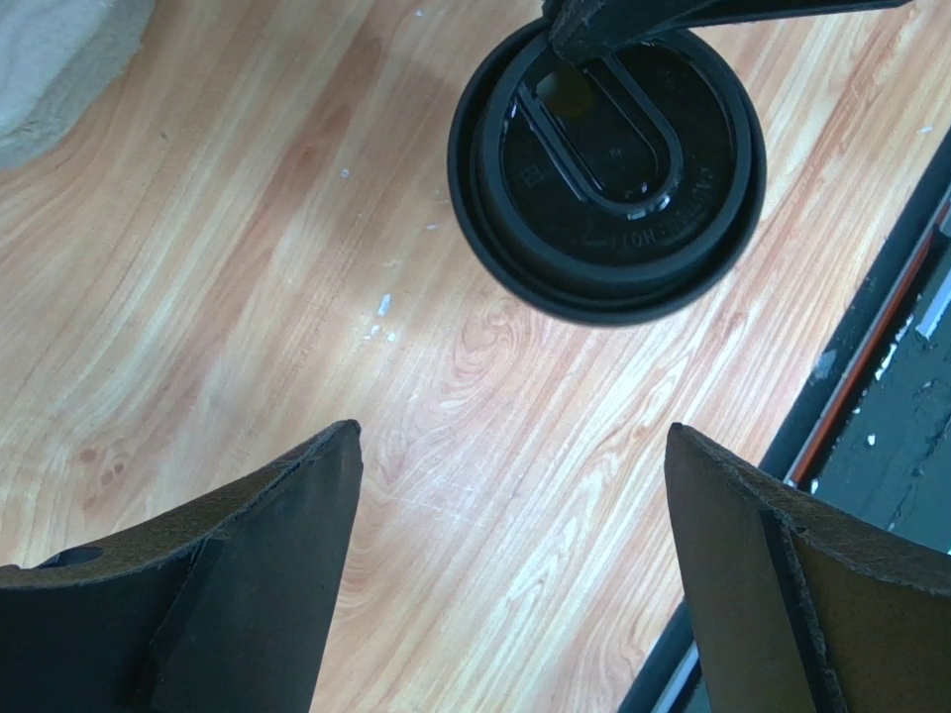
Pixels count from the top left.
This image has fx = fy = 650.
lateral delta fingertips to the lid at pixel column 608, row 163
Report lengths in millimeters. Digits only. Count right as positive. +25
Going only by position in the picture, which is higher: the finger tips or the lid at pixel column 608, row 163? the lid at pixel column 608, row 163
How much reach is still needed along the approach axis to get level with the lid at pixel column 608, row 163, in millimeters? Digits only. 69
